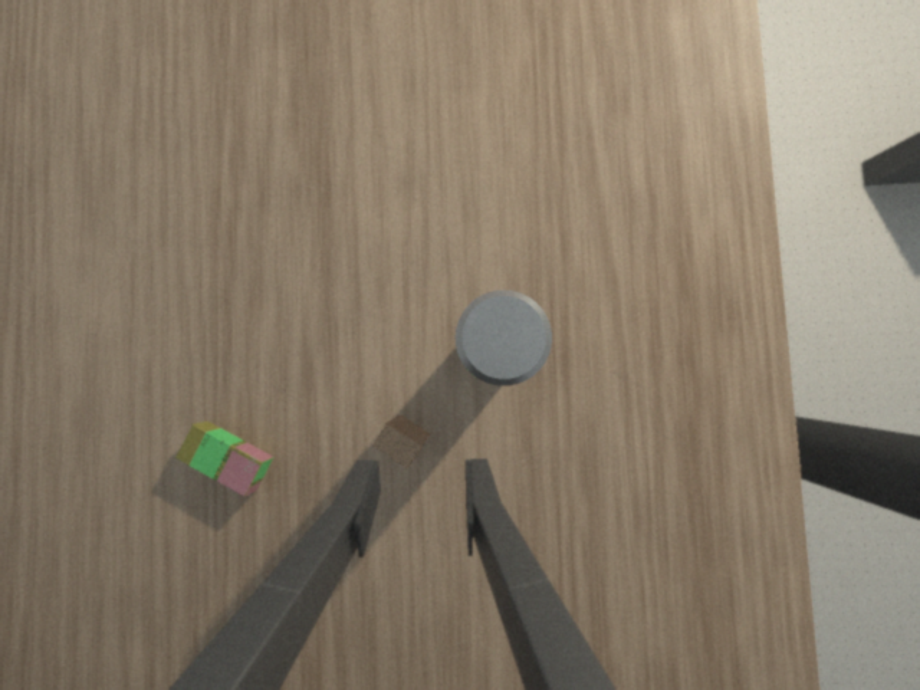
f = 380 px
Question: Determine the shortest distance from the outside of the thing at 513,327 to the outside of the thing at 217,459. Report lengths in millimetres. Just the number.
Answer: 194

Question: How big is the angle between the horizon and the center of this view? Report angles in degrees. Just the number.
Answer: 86

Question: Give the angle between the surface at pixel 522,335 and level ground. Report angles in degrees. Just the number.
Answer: 0

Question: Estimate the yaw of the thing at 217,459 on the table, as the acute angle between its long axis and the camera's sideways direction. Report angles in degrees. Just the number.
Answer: 27

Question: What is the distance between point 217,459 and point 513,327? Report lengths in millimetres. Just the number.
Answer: 287

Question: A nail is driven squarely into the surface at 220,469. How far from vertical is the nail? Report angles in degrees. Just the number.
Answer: 0

